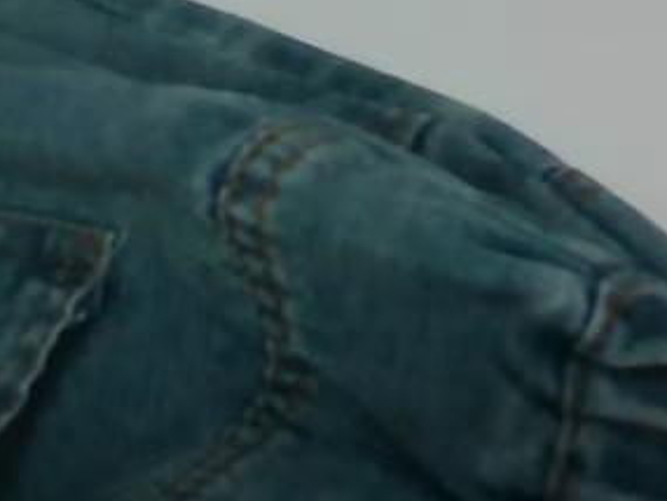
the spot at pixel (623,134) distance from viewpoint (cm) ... 29.7
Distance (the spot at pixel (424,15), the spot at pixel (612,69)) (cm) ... 4.4
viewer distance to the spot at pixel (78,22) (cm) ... 32.9
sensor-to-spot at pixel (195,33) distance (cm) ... 32.1
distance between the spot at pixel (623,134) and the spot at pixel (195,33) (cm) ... 9.8
